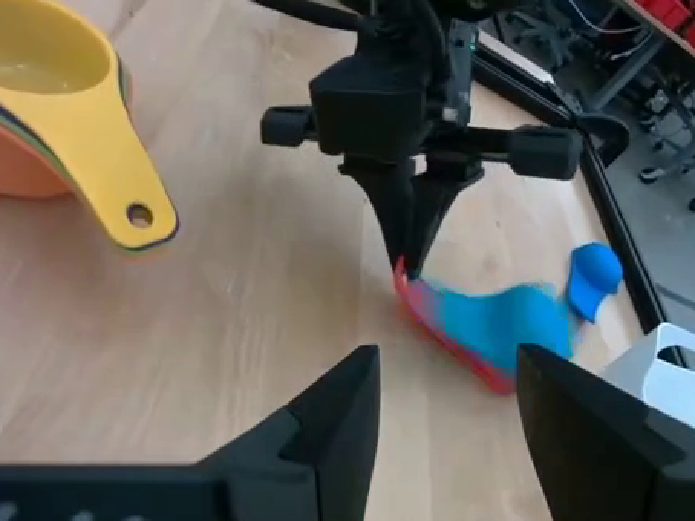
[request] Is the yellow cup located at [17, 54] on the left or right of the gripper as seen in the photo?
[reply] left
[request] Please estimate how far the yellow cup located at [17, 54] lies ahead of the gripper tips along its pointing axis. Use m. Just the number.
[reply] 0.151
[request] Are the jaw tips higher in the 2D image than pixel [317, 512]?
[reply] yes
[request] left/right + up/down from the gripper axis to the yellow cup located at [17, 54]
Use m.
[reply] 0.186 left and 0.073 up
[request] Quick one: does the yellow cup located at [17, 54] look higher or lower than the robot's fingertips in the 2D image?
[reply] higher
